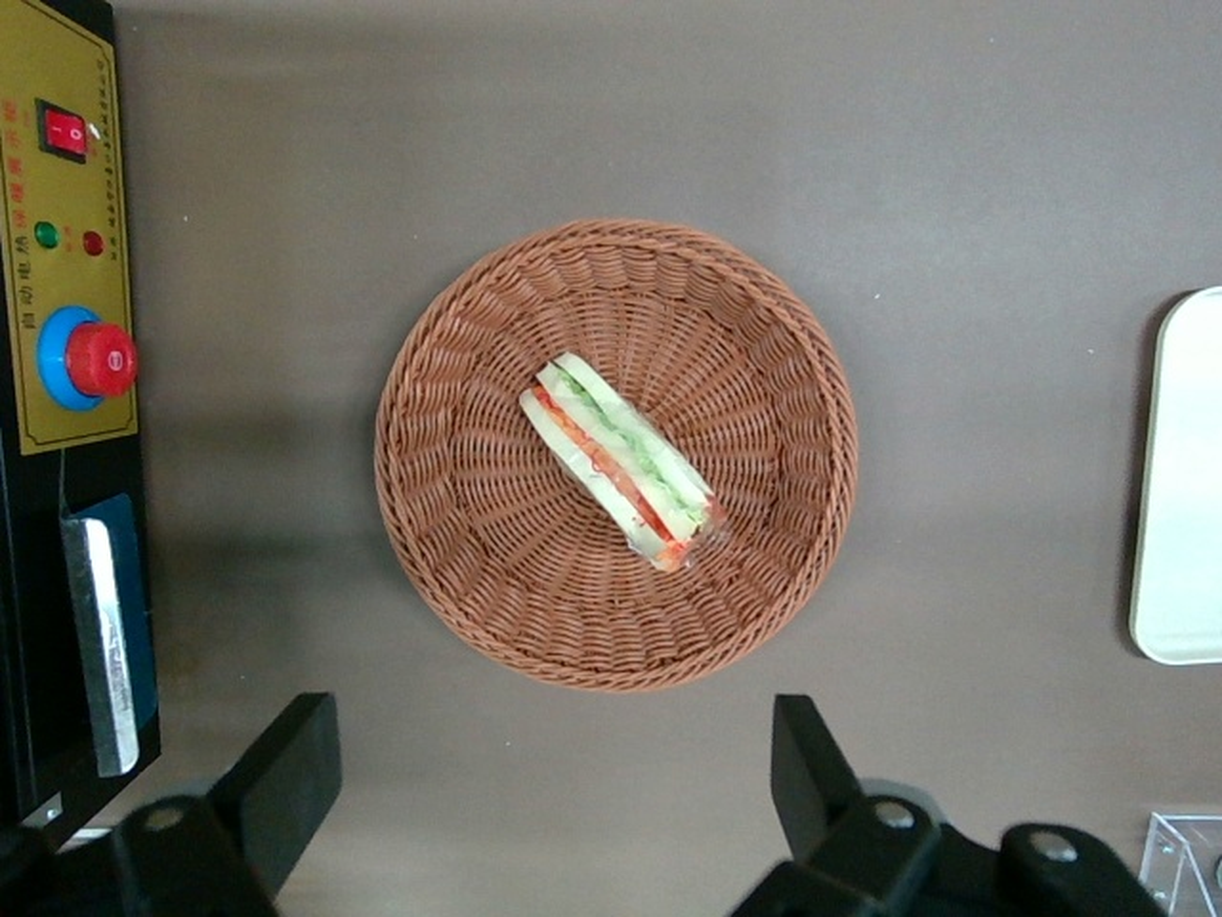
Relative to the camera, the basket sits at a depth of 48.1 centimetres.
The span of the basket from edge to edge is 28.9 centimetres.
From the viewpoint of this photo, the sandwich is 41.0 centimetres away.
